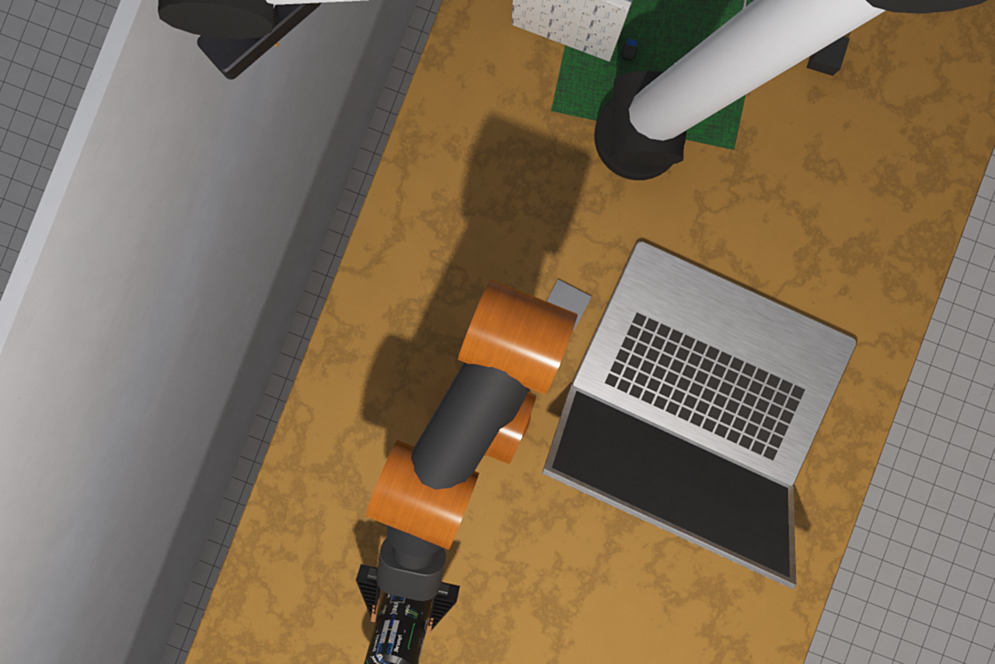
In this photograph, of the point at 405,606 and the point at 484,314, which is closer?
the point at 484,314

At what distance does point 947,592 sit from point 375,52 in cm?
175.7

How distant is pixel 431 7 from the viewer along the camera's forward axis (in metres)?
2.478

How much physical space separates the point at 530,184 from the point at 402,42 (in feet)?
3.550

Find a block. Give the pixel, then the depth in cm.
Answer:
(829, 57), 150.5 cm

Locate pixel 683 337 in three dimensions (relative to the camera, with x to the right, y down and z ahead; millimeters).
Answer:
(265, 8, 1514)

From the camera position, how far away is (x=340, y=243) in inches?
96.80

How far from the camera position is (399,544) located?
125.6 cm

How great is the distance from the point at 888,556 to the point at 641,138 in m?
1.480

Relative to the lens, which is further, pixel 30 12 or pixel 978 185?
pixel 30 12

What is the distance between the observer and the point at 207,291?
170.8 centimetres

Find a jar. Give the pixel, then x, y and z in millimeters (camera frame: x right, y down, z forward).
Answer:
[399, 630], at (-127, 385, 1372)

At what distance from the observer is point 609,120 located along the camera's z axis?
4.923 ft

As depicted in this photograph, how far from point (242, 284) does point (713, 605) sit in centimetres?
97.8

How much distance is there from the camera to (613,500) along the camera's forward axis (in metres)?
1.329

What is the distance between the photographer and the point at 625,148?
139.4cm

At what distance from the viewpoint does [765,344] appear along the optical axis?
1514mm

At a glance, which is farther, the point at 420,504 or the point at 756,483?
the point at 756,483

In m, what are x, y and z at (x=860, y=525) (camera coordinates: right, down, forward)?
(0.832, 0.442, 2.436)
